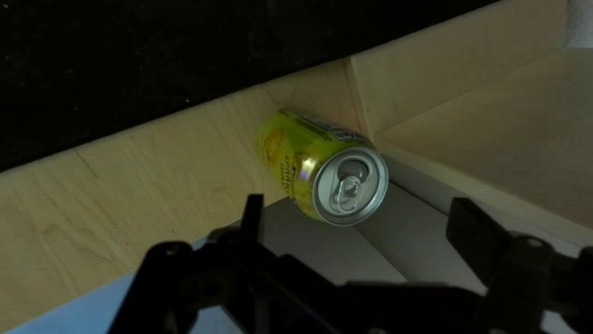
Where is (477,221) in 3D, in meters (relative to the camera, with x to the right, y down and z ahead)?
(0.072, 0.021, 0.135)

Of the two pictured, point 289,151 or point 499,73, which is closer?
point 289,151

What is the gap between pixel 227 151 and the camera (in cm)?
30.6

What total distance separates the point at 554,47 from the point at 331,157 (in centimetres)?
33.8

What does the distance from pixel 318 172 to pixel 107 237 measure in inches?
8.01

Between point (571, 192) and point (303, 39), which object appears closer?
point (571, 192)

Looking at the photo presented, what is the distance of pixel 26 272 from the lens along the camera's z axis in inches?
11.10

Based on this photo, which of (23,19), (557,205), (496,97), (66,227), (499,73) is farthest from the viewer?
(499,73)

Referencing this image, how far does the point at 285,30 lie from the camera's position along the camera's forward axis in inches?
11.09

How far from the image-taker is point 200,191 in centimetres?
31.0

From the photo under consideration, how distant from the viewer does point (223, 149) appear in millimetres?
304

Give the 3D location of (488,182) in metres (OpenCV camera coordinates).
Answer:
(0.132, 0.010, 0.236)

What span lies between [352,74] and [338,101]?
0.029m

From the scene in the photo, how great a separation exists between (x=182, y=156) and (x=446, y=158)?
0.720 feet

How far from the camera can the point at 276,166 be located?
258 millimetres

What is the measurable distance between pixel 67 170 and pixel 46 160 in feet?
0.051

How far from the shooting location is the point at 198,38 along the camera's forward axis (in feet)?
0.864

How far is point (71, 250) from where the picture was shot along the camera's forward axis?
289mm

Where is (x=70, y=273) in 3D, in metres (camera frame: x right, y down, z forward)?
(-0.197, 0.091, 0.294)

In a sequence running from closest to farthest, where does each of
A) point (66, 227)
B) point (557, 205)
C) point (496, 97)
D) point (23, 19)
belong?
point (557, 205) → point (23, 19) → point (66, 227) → point (496, 97)

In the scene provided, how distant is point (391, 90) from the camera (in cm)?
32.6

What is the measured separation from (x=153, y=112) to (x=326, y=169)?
0.496ft

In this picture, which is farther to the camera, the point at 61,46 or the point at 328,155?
the point at 61,46
